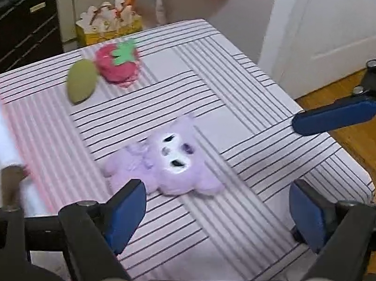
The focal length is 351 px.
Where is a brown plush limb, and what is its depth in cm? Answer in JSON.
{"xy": [10, 183], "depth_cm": 25.7}
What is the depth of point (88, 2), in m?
1.228
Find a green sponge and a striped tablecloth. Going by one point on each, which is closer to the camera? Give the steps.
Green sponge: pixel (81, 85), depth ≈ 39.5 cm
Striped tablecloth: pixel (238, 97), depth ≈ 45.6 cm
Comparison: 39.5 < 45.6
Closer to the camera: green sponge
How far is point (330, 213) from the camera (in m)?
0.106
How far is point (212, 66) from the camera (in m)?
0.492
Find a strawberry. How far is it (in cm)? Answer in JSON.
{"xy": [117, 62], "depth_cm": 41.5}
